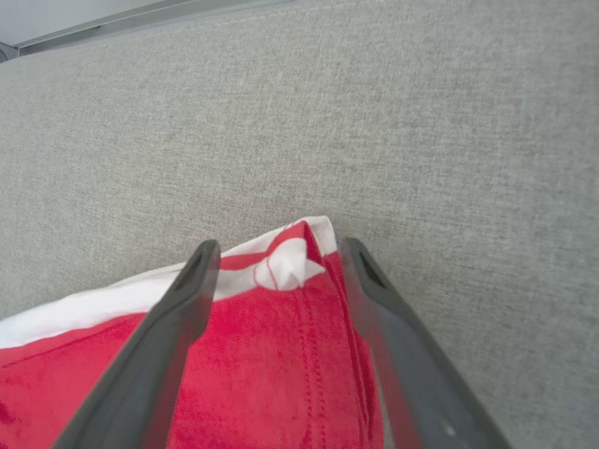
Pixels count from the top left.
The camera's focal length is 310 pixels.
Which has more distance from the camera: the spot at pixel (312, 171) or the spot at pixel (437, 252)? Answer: the spot at pixel (312, 171)
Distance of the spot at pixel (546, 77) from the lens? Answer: 117 millimeters
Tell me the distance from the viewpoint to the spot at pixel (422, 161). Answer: 134 millimeters
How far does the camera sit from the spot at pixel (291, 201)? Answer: 150 millimeters
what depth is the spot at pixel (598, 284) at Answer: 112 millimeters
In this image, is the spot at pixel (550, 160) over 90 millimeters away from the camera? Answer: yes
